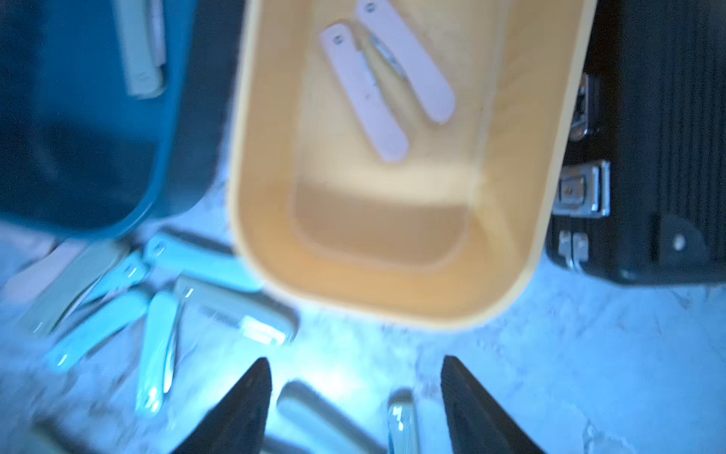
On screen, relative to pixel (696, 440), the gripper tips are higher.
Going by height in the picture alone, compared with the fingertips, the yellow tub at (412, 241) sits higher.
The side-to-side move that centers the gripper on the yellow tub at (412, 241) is 0.040m to the right.
